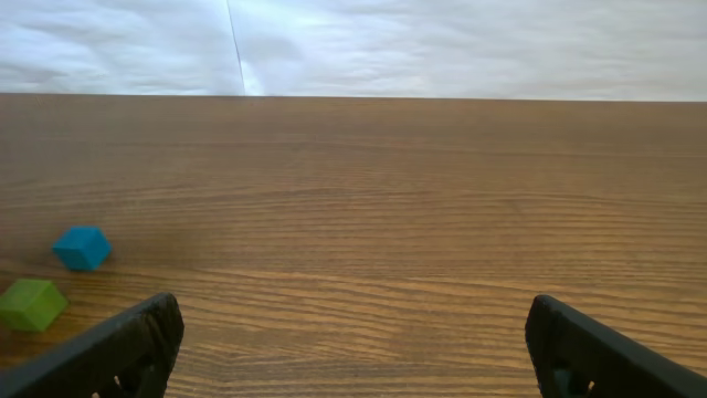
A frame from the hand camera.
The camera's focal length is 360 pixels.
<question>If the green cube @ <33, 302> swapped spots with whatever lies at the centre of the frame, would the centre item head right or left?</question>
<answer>left</answer>
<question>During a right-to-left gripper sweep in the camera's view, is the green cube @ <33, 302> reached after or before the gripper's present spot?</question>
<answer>after</answer>
